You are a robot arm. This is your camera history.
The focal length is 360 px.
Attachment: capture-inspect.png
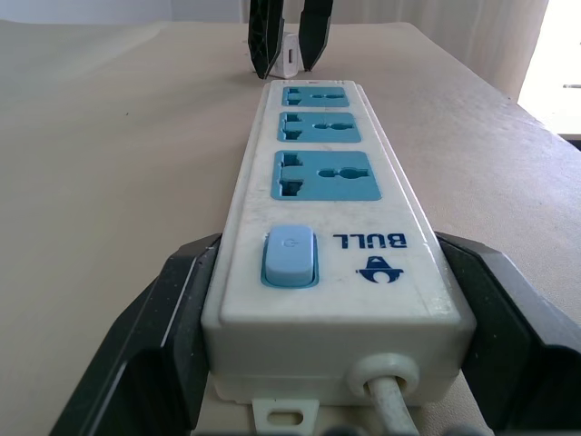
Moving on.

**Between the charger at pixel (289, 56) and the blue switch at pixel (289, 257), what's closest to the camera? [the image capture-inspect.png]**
The blue switch.

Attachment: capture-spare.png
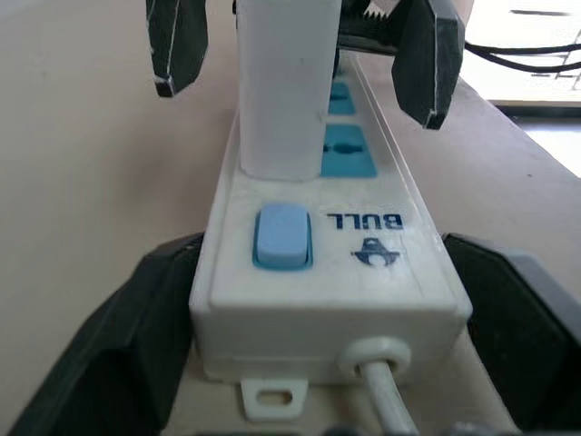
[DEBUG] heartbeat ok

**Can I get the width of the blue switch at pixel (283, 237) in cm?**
Around 1.3 cm.

